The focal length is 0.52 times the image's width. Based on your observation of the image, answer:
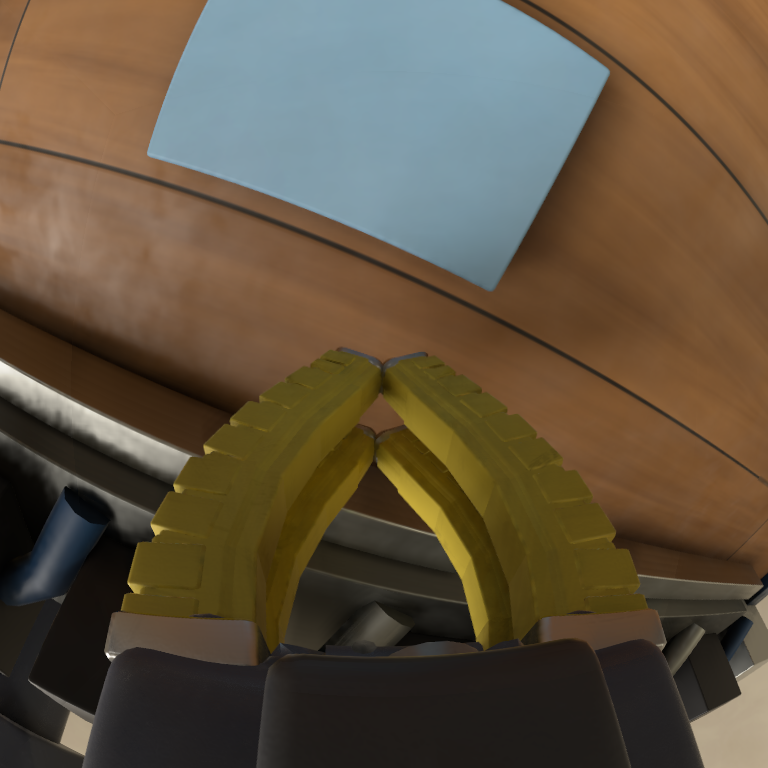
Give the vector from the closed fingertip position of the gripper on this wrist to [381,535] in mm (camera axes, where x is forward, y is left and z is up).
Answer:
(50, -1, -70)

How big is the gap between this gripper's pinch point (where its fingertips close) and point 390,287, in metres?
0.058

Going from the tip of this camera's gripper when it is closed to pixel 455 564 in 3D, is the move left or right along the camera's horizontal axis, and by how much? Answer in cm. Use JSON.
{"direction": "right", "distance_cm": 2.4}

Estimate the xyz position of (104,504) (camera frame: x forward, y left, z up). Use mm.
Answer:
(164, 145, -62)

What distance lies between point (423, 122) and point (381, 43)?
31 mm

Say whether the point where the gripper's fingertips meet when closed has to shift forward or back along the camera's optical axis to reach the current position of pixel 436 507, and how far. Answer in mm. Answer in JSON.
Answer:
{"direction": "back", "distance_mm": 27}

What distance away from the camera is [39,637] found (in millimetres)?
285

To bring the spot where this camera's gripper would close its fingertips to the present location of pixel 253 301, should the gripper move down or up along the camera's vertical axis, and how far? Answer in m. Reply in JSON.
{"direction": "up", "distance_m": 0.047}

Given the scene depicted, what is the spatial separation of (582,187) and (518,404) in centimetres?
11.5

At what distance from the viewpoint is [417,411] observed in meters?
0.116

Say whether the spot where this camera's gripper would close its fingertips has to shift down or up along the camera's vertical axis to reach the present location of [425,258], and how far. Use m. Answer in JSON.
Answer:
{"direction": "up", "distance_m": 0.052}

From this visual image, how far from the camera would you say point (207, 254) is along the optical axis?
16.3 centimetres

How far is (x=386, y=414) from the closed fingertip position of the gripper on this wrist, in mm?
60

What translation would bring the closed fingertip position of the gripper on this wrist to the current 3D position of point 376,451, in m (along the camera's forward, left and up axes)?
(0.000, 0.001, -0.016)

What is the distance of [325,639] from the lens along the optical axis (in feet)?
0.747

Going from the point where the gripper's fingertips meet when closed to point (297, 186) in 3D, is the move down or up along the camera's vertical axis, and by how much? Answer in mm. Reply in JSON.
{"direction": "up", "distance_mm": 75}

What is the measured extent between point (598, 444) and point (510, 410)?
0.070 meters

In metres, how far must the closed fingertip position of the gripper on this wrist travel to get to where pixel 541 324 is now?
0.093

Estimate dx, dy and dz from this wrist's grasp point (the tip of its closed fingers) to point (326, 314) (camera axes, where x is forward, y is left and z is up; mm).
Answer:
(32, 24, 41)

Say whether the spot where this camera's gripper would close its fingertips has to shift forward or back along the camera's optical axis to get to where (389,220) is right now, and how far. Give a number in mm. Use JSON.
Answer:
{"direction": "back", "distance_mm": 20}
